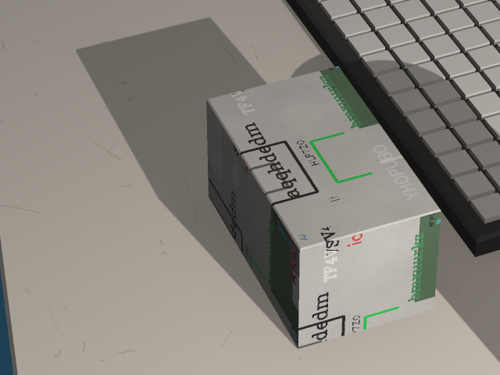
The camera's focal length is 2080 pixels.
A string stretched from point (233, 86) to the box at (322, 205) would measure 196 mm.
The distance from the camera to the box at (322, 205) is 1005 mm.
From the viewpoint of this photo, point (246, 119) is 1055 mm away.
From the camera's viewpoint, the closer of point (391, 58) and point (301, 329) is point (301, 329).
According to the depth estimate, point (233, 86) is 1184 mm from the camera.
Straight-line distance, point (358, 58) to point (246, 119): 146 mm.
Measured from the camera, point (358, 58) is 1181 mm away.
